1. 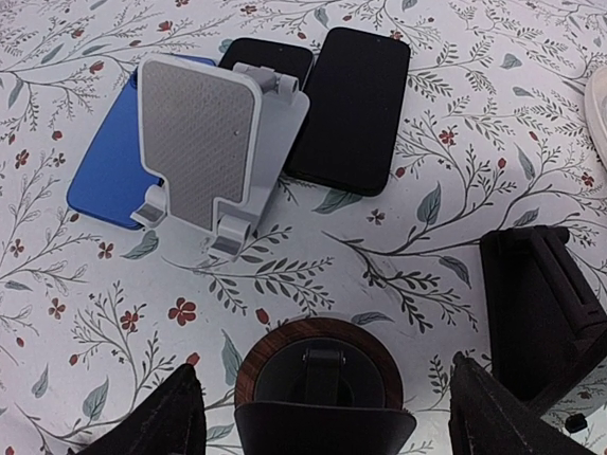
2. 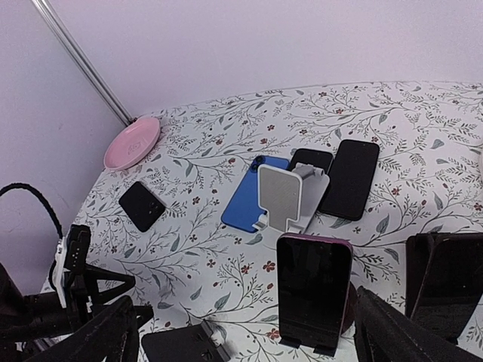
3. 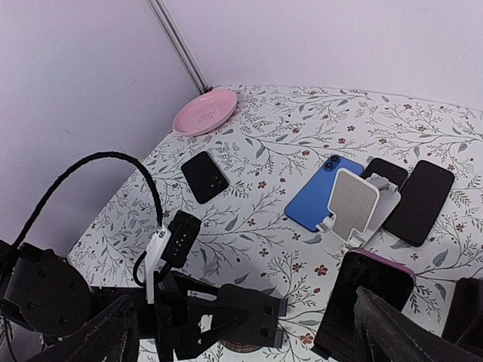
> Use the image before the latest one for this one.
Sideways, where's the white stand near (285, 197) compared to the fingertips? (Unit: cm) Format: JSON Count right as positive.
{"right_cm": 5.4}
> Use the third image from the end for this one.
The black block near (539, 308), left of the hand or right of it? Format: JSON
{"result": "right"}
